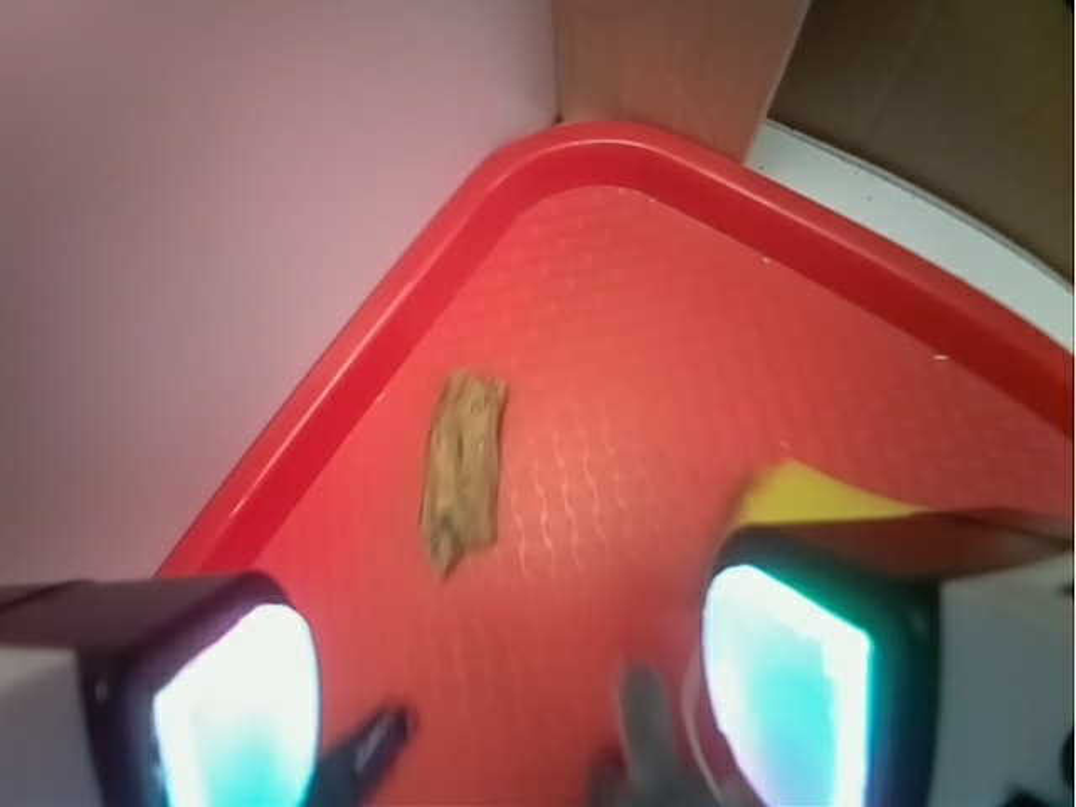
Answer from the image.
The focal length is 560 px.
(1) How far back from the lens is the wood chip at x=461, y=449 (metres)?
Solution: 0.175 m
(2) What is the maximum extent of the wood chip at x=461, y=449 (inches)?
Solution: 2.4 in
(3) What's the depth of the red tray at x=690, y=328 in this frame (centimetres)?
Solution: 18.9 cm
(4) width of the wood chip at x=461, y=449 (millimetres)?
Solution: 23 mm
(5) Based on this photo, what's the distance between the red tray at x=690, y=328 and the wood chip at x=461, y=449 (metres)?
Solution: 0.088 m
